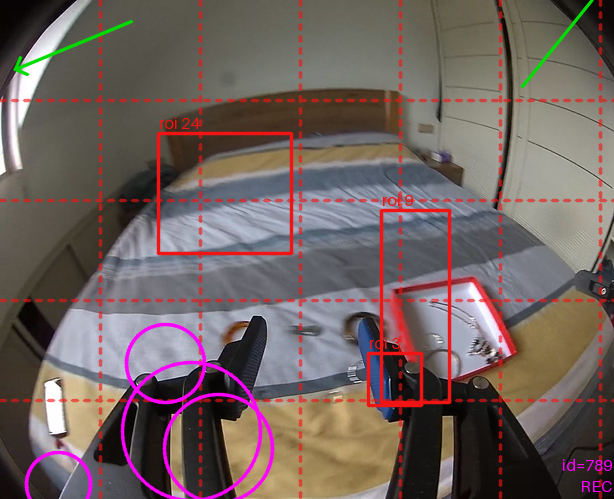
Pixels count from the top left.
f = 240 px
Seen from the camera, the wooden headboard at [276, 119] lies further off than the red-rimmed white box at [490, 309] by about 1149 mm.
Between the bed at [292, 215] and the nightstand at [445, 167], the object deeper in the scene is the nightstand.
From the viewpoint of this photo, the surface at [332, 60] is 1320 mm away.
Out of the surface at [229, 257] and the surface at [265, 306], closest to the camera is the surface at [265, 306].
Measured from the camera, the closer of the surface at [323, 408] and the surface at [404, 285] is the surface at [323, 408].
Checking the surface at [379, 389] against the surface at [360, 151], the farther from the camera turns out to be the surface at [360, 151].
